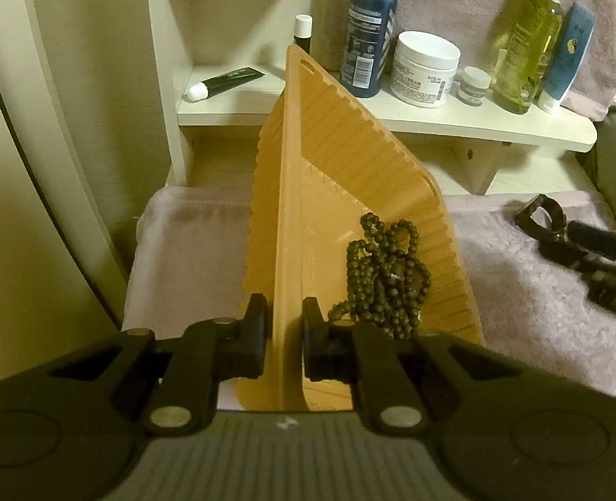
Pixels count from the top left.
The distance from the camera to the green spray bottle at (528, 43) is 318 millimetres.
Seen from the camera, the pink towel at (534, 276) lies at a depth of 365 millimetres.
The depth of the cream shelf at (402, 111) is 348 millimetres.
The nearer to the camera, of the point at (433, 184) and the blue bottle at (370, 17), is the blue bottle at (370, 17).
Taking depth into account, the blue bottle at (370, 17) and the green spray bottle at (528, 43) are 180 millimetres apart.
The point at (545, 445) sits 51 millimetres from the camera.
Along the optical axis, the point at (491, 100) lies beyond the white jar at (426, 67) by 64 millimetres.
